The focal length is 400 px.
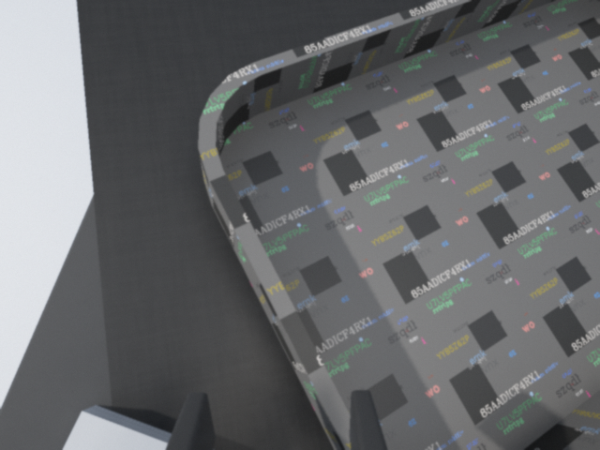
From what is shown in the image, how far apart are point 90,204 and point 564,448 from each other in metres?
0.24

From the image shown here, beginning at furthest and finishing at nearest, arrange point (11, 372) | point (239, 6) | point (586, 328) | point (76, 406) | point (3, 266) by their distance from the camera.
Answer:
1. point (3, 266)
2. point (11, 372)
3. point (239, 6)
4. point (586, 328)
5. point (76, 406)

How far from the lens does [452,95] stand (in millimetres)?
237

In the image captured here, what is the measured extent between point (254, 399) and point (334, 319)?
0.164 feet

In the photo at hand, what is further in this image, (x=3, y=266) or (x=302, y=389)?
(x=3, y=266)

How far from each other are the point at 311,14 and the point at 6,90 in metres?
0.96

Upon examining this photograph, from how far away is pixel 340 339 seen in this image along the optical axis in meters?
0.19

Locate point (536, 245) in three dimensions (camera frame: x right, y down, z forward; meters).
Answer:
(0.128, 0.011, 0.217)

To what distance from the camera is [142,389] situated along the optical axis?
0.17 meters

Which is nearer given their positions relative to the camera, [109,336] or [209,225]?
[109,336]

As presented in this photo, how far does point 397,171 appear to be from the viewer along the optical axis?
0.22 meters

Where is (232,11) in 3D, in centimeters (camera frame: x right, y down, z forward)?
(-3.9, -12.3, 23.3)

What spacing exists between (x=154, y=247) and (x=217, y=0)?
0.15 meters

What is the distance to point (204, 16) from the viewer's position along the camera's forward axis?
9.00 inches

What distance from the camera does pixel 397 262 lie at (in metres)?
0.20

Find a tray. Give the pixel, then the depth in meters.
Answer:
(427, 219), 0.211 meters

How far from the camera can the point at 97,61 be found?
0.691 feet

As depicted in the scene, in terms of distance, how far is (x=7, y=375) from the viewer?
2.474 feet
